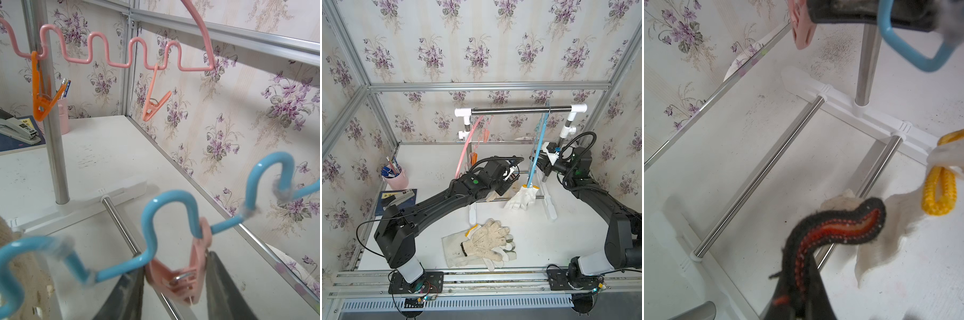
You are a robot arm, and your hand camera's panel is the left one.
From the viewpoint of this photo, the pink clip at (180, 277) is 4.1 inches away.
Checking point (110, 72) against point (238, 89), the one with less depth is point (238, 89).
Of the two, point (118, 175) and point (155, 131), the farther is point (155, 131).
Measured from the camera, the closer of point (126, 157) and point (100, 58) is point (126, 157).
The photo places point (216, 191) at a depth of 22.6 inches.
